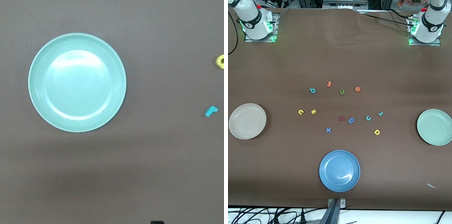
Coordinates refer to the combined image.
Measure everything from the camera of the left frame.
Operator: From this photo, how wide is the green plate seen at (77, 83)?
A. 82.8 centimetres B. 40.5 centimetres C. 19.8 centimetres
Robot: C
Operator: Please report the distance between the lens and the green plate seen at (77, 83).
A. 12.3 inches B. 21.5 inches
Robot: B
